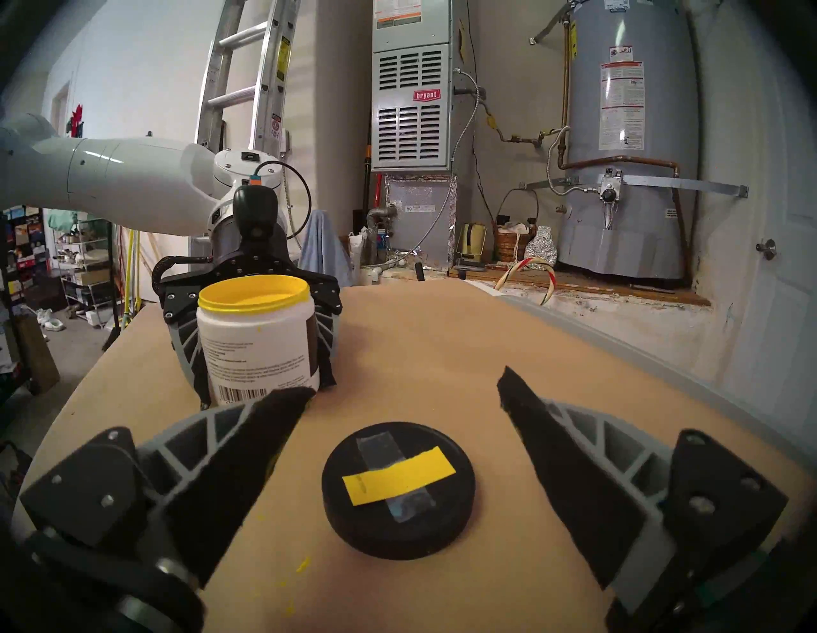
<question>Can you tell me if the printed label at pixel [409, 207] is right or left of the paint jar at pixel [256, 319] in this shot?</question>
<answer>right</answer>
<question>Does the black lid at pixel [370, 528] have a width below 0.1 meters?</question>
<answer>yes</answer>
<question>Which way, up or down in the image, would the paint jar at pixel [256, 319] have to slide to end up at the yellow tape strip at pixel [370, 486]?</question>
<answer>down</answer>
<question>is the printed label at pixel [409, 207] down or up from the yellow tape strip at pixel [370, 486] in the photo? one word answer</question>
<answer>up</answer>
<question>Is the yellow tape strip at pixel [370, 486] under 0.027 meters wide?</question>
<answer>yes</answer>
